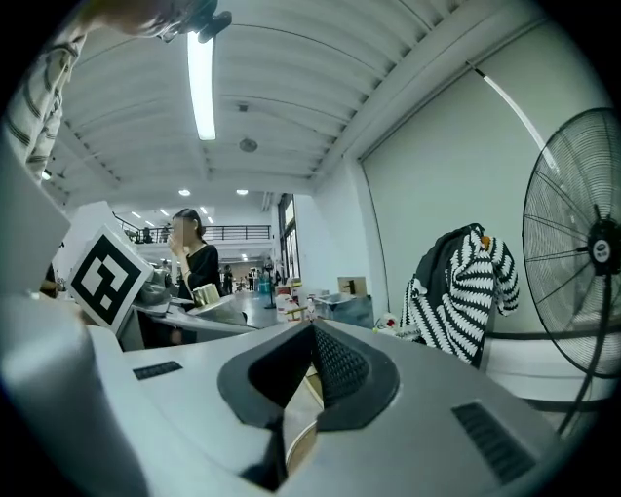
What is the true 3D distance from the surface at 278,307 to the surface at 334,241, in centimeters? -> roughly 146.5 centimeters
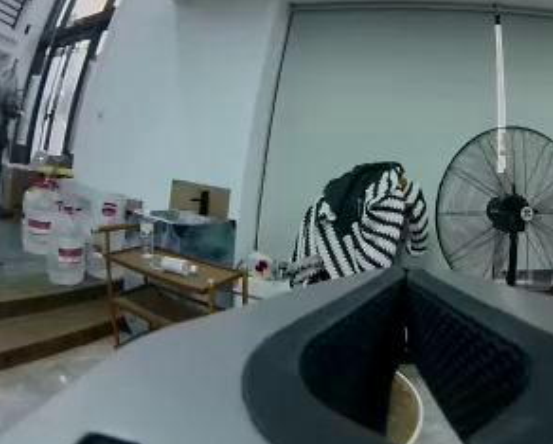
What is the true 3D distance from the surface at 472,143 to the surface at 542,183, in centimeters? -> roughly 37.2 centimeters
